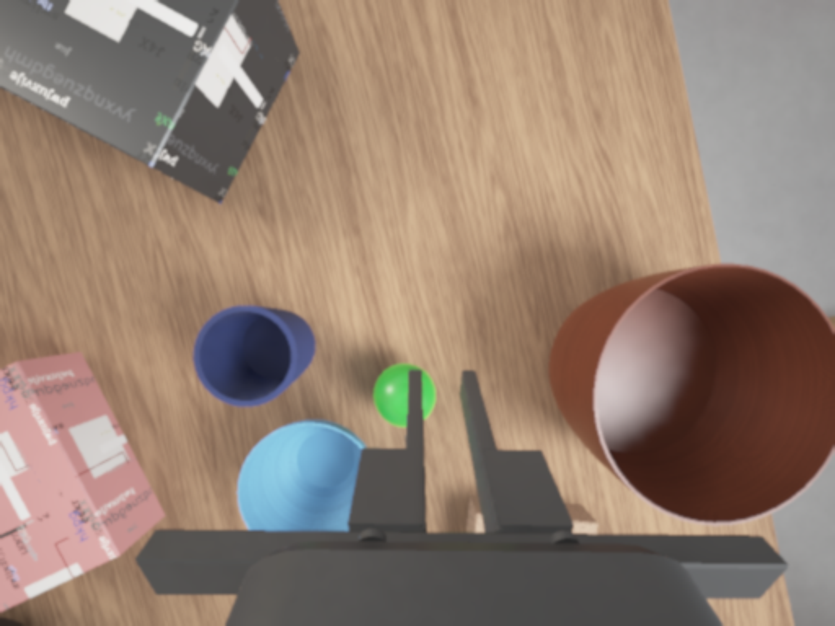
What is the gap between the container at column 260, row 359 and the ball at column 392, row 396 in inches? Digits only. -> 1.8
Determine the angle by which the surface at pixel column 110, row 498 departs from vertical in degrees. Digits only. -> 0
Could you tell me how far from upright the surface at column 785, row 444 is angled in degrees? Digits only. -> 3
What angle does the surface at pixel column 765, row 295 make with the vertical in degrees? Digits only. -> 2
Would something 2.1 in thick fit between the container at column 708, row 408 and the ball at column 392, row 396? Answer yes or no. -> Yes
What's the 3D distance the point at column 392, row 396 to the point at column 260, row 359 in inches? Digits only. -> 3.9
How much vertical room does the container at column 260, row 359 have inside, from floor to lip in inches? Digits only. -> 1.6
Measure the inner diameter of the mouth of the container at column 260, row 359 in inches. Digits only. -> 2.0
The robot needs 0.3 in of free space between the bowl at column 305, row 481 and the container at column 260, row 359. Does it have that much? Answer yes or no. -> Yes
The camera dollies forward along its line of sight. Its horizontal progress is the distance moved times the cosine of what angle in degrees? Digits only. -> 87
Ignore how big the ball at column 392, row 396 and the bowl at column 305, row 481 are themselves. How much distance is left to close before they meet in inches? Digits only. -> 0.7
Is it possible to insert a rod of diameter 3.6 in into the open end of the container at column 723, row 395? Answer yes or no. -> Yes
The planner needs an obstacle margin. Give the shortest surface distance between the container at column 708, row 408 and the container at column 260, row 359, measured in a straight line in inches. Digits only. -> 6.1
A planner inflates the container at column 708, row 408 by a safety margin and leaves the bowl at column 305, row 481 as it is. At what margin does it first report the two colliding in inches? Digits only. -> 4.7
